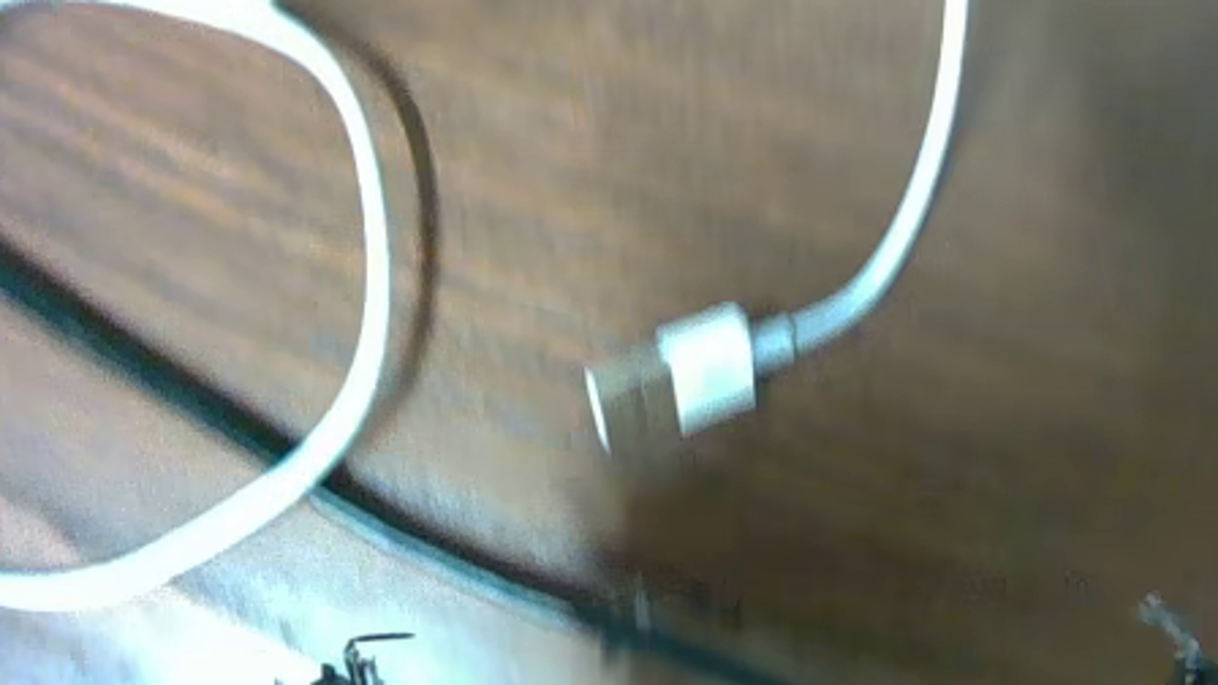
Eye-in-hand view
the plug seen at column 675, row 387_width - 1.7 cm
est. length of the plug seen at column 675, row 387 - 2.9 cm
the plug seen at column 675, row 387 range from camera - 14.8 cm
